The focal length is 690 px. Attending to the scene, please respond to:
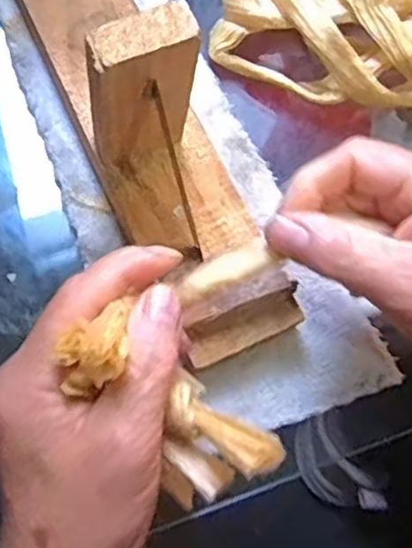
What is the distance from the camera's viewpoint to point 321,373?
358mm

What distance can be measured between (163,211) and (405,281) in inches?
4.78

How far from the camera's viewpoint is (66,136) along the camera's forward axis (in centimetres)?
36.1

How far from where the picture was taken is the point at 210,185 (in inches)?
13.81

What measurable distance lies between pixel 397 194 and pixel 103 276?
118 mm

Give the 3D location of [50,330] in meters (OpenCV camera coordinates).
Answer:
(-0.056, 0.020, 0.253)

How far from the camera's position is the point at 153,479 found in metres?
0.253

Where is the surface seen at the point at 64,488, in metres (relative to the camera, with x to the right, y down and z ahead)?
(-0.048, 0.070, 0.245)

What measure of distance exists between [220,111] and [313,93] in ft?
0.170

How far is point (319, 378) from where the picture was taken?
357 millimetres

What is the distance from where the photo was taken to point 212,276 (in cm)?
28.1

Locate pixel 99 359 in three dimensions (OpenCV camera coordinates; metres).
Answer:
(-0.035, 0.027, 0.234)

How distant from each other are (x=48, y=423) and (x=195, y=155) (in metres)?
0.159

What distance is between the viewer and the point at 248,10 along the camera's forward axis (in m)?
0.370

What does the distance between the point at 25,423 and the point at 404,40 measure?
26.4 centimetres

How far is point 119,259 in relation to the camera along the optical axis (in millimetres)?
263

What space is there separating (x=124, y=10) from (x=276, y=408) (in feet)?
0.723

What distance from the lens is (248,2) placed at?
1.215 feet
